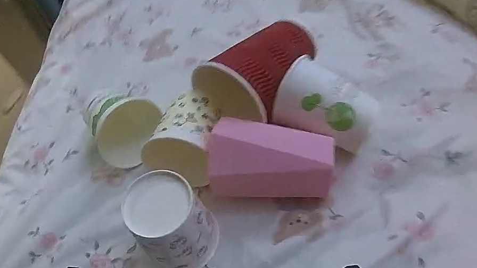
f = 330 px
How long is it, the pink carton? Measure in centimetres. Format: JSON
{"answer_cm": 9.5}
What's the grasp width for the pink carton? Measure in centimetres. Format: JSON
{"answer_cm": 5.7}
depth from camera for the flowered sheet at pixel <475, 187>
Measure in centimetres. Format: JSON
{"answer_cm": 22.1}
